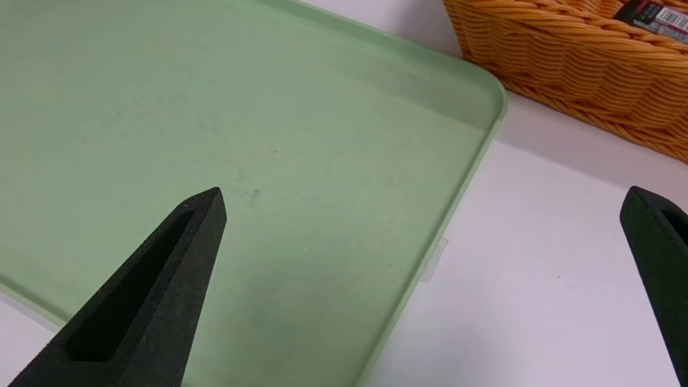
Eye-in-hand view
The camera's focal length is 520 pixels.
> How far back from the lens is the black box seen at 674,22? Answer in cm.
30.9 cm.
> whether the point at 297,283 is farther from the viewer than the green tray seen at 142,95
No.
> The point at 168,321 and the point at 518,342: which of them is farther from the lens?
The point at 518,342.
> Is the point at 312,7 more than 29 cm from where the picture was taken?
Yes.
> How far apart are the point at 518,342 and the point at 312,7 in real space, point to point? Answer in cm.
27.5 cm.
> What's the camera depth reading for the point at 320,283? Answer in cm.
27.0 cm.
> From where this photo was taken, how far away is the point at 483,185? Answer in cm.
30.7 cm.
